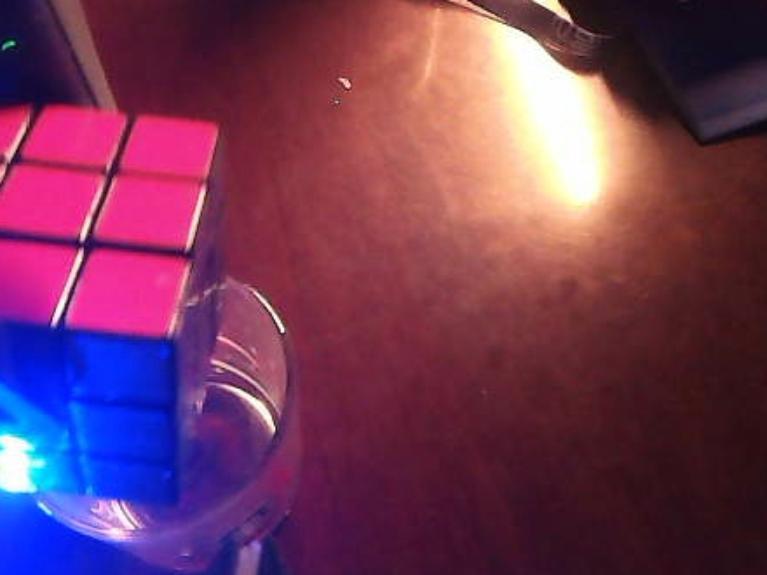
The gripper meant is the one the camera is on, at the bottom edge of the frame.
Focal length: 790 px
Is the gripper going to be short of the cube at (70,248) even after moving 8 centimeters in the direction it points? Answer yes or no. No.
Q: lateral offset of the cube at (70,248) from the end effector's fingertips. Estimate: 0.037 meters left.
